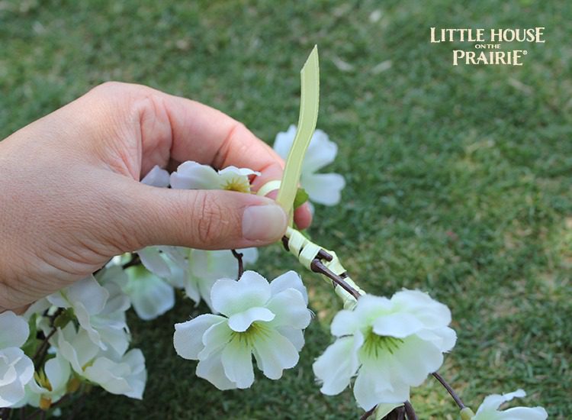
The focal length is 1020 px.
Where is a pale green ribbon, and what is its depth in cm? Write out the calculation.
Position in the image: (300, 132)
Edges: (290, 222), (317, 46)
Span in the image = √((317 - 290)² + (222 - 46)²) = 178 px
Actual span ≈ 6.7 cm
Depth = focal length · actual span / span in the image = 1020 · 6.7 / 178 = 38.4 cm
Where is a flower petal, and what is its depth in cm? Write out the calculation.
Position in the image: (240, 293)
Edges: (211, 300), (269, 285)
Span in the image = √((269 - 211)² + (300 - 285)²) = 60 px
Actual span ≈ 2.0 cm
Depth = focal length · actual span / span in the image = 1020 · 2.0 / 60 = 34.0 cm
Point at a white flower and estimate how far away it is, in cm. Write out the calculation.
Position in the image: (386, 347)
Edges: (322, 386), (450, 311)
Span in the image = √((450 - 322)² + (386 - 311)²) = 148 px
Actual span ≈ 4.7 cm
Depth = focal length · actual span / span in the image = 1020 · 4.7 / 148 = 32.4 cm
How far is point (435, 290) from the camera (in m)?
0.501
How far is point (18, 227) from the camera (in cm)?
38.3
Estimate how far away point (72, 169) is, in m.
0.391
